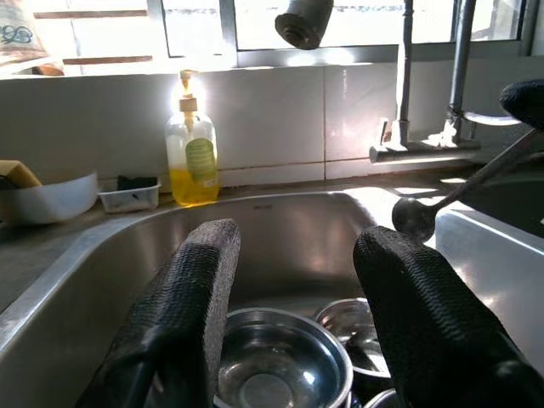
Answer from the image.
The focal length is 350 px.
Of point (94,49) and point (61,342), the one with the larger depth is point (94,49).
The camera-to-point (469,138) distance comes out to 497 millimetres.
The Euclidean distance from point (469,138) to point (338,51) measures 263 millimetres.
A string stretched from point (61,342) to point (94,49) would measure 756 millimetres.
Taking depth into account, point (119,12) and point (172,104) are 450 millimetres apart.
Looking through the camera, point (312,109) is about 559 millimetres away.
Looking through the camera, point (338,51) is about 599 millimetres away.
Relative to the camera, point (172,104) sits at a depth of 518 millimetres.
